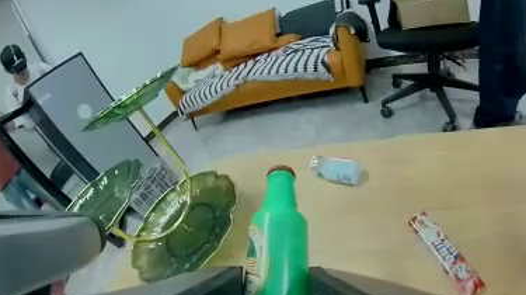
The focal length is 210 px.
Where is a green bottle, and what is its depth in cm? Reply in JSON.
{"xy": [281, 236], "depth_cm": 11.0}
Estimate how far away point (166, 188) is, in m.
1.384
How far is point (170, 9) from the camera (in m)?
1.830
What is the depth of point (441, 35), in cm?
69.5
